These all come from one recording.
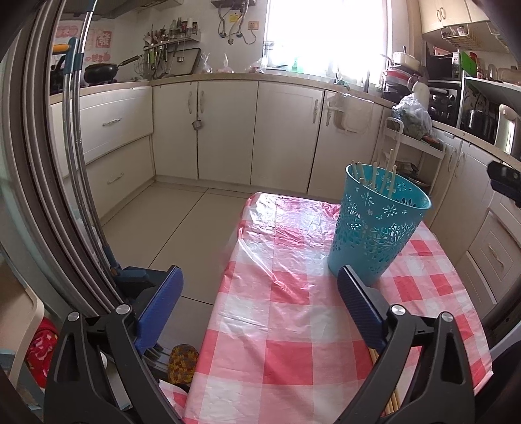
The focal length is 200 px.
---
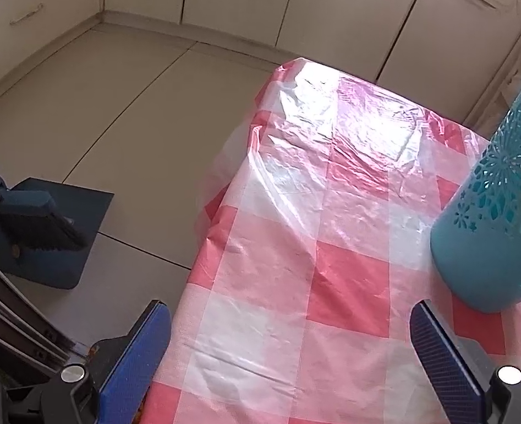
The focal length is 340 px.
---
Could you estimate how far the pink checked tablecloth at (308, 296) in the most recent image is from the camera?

Close to 0.193 m.

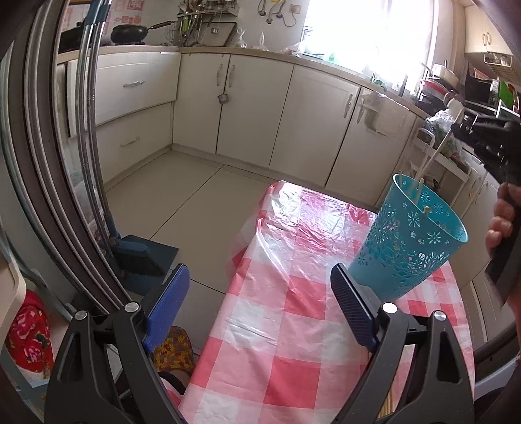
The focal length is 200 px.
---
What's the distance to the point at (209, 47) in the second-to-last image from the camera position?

1.149 m from the camera.

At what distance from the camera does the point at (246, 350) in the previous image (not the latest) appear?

I'd say 0.166 m.

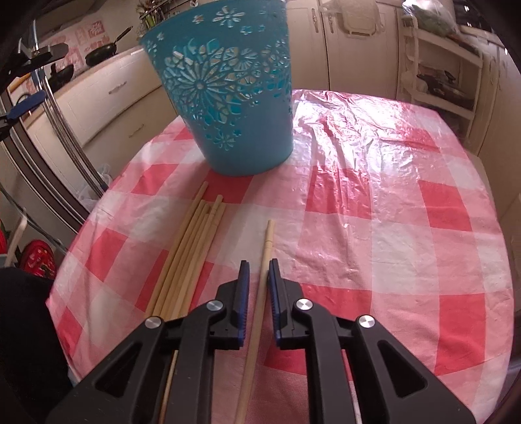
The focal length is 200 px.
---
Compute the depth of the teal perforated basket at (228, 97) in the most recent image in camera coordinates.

Maybe 0.125 m.

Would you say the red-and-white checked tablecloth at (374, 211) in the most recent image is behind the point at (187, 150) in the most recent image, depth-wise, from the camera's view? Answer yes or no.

no

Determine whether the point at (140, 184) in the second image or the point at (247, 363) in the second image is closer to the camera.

It looks like the point at (247, 363) in the second image is nearer.

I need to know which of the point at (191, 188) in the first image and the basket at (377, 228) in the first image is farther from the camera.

The point at (191, 188) in the first image, by depth.

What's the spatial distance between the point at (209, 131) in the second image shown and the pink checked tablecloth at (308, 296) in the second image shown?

Estimated: 0.770 m.

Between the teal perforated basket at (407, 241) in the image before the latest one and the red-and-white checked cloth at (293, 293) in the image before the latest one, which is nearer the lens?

The teal perforated basket sits closer.

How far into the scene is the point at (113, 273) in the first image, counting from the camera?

I'd say 0.451 m.

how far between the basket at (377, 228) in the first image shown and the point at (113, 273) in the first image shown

Around 0.636 m, point to point.

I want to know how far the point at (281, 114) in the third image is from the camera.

Roughly 1.027 m.

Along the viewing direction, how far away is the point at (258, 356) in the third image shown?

0.165 m, roughly.

